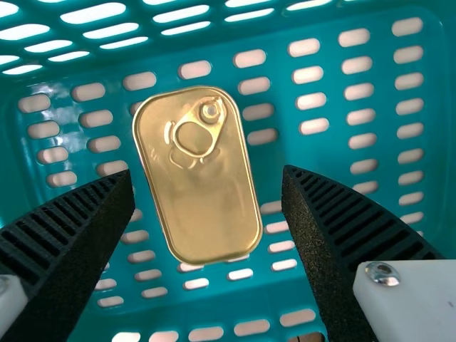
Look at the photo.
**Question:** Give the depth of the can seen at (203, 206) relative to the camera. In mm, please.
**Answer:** Looks like 159 millimeters.

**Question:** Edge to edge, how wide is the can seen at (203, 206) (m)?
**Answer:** That'd be about 0.06 meters.

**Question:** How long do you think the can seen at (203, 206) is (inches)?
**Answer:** Roughly 4 inches at its longest.

